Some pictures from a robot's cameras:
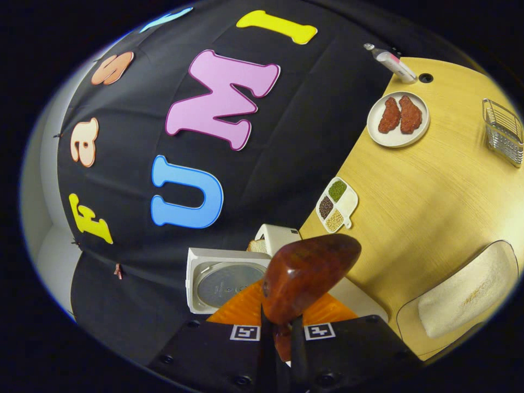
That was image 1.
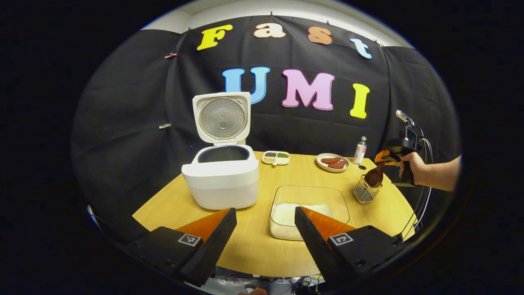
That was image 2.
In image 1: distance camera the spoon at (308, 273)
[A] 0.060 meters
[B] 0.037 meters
A
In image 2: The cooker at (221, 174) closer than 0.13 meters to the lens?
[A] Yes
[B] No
B
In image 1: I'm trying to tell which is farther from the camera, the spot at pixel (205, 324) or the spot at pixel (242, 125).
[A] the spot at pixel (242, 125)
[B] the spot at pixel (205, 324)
A
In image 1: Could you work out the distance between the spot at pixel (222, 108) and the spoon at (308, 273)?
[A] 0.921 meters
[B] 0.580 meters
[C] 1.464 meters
B
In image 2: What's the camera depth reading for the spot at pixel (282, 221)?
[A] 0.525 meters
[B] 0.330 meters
B
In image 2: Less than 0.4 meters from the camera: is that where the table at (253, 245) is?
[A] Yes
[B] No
A
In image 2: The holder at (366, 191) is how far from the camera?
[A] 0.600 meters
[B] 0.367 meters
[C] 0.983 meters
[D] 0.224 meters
B
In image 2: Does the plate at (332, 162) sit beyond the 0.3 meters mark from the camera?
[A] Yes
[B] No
A
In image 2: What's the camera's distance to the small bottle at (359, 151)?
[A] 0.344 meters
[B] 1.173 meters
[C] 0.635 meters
C
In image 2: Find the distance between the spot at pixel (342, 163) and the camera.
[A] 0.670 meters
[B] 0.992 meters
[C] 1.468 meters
A
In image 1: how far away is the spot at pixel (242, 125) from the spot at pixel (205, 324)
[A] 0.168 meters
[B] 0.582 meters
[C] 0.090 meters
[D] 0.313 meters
B
